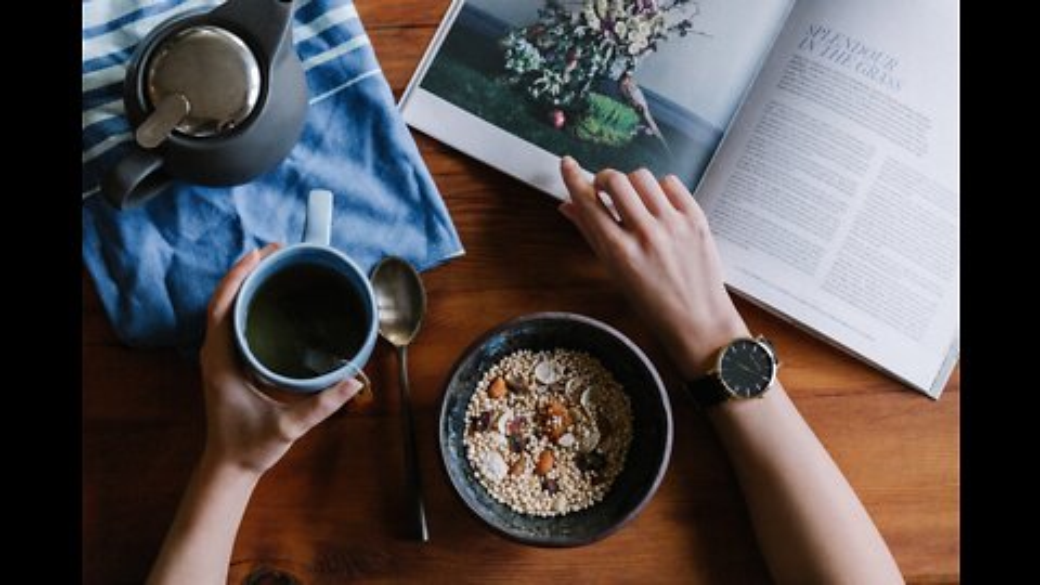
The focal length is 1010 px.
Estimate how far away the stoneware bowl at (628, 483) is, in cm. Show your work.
Opposite edges: (438, 429), (673, 429)
Real size across the view ≈ 18.2 cm
Apparent size = 673 - 438 = 235 px
Distance = focal length · real size / apparent size = 1010 · 18.2 / 235 = 78.2 cm
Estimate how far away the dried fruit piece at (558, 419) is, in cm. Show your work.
Opposite edges: (557, 399), (557, 440)
Real size across the view ≈ 3.2 cm
Apparent size = 440 - 399 = 41 px
Distance = focal length · real size / apparent size = 1010 · 3.2 / 41 = 78.8 cm
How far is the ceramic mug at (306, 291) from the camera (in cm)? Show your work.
Opposite edges: (313, 189), (313, 393)
Real size across the view ≈ 14.9 cm
Apparent size = 393 - 189 = 204 px
Distance = focal length · real size / apparent size = 1010 · 14.9 / 204 = 73.8 cm
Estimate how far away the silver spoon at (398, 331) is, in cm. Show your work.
Opposite edges: (380, 258), (428, 539)
Real size across the view ≈ 23.1 cm
Apparent size = √((428 - 380)² + (539 - 258)²) = 285 px
Distance = focal length · real size / apparent size = 1010 · 23.1 / 285 = 81.9 cm
